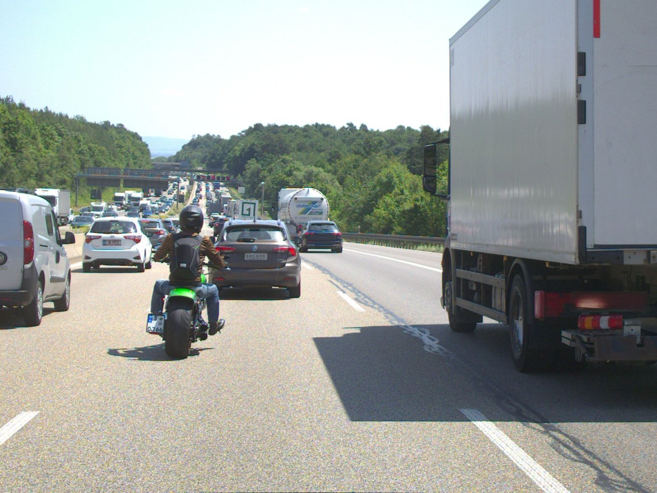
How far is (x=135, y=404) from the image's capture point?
37.9ft

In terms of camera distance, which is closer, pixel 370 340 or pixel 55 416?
pixel 55 416

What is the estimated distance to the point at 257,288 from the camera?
26235 mm

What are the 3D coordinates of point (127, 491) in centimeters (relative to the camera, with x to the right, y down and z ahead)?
(-113, 137, 793)

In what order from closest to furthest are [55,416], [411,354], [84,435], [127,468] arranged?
[127,468]
[84,435]
[55,416]
[411,354]

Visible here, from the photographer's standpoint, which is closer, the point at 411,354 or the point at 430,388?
the point at 430,388

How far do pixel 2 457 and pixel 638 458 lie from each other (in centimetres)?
413

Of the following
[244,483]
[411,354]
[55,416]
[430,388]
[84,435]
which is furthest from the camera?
[411,354]

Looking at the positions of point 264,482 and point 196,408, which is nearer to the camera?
point 264,482

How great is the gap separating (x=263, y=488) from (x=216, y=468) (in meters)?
0.72

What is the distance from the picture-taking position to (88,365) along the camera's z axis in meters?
14.5

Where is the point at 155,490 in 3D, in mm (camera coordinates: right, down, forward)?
(-977, 1367, 7929)

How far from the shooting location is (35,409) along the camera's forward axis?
37.0 feet

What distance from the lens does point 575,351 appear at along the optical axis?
1308 centimetres

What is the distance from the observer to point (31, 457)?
29.2 ft

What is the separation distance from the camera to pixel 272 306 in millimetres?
24338

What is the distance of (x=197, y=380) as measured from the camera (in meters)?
13.3

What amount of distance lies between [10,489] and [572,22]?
6.29m

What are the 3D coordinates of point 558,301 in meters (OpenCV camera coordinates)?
(2.08, 0.49, 12.73)

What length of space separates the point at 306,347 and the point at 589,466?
8070 millimetres

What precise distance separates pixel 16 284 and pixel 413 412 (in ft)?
27.9

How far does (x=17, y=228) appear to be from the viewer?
1842 cm

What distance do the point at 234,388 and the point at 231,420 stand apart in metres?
2.04
